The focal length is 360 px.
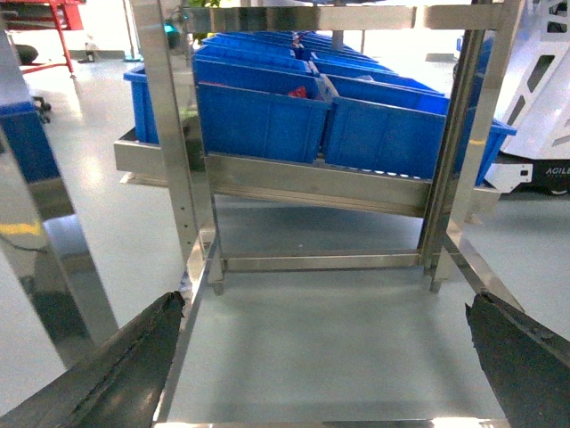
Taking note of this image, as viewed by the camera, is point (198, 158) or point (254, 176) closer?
point (198, 158)

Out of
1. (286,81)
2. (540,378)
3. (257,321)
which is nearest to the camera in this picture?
(540,378)

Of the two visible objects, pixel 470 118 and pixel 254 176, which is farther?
pixel 254 176

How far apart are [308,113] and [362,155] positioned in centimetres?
18.0

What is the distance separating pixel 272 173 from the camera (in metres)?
0.870

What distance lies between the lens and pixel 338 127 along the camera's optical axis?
87.3 cm

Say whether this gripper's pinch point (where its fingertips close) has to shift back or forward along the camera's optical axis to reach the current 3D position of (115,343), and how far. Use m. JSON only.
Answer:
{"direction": "back", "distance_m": 0.022}

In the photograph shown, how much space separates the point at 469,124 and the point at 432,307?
0.450m

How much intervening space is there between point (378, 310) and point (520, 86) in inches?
41.28

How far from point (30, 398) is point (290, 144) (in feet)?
2.803

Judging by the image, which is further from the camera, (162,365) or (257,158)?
(257,158)

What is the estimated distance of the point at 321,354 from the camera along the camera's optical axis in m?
0.767

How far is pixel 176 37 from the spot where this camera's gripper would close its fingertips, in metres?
0.645

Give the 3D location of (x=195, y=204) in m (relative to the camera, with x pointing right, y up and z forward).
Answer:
(-0.208, 0.038, 0.784)

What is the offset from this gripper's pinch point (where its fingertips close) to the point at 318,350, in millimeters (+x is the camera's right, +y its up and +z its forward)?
(52, -257, 673)

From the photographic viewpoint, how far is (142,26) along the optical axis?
640 mm

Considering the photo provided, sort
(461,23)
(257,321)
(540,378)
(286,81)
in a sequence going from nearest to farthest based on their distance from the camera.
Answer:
1. (540,378)
2. (461,23)
3. (257,321)
4. (286,81)

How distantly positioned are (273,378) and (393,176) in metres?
0.558

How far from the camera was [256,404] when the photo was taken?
667mm

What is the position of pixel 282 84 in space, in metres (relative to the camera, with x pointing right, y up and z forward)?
(-0.023, 0.430, 1.112)

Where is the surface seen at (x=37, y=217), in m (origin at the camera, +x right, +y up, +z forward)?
(-0.179, 0.003, 0.252)

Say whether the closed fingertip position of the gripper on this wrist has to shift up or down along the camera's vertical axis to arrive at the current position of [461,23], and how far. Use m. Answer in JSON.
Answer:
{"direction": "up", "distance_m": 0.373}

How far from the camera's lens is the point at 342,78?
112.8 cm

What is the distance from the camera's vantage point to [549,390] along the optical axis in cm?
7.2

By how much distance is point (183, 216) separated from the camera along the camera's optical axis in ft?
2.803

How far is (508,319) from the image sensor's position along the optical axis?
0.083m

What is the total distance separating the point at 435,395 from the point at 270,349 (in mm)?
341
